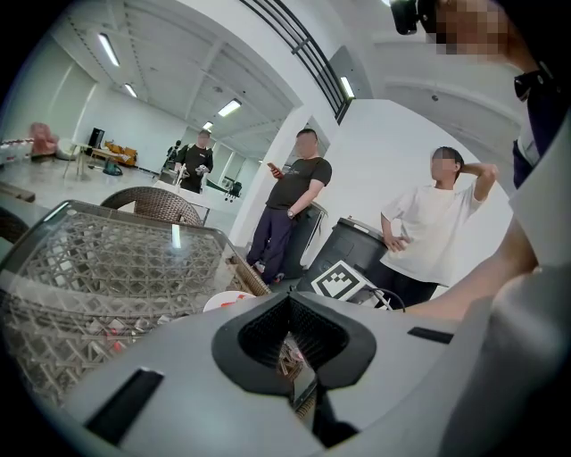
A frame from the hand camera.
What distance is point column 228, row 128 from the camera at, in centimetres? Point column 228, row 128 lies at roughly 347.6 cm from the camera.
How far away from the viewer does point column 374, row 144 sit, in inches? Measured from the camera, point column 374, row 144 is 66.3 in away.
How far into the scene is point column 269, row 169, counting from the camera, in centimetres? Point column 269, row 169 lies at roughly 167.1 cm from the camera.
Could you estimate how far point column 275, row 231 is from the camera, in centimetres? Point column 275, row 231 has a depth from the camera of 110.2 cm.
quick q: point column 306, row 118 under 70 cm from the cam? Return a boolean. False
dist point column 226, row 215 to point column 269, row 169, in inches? Point column 269, row 169 lies at a distance from point column 226, row 215 of about 120.5 in.
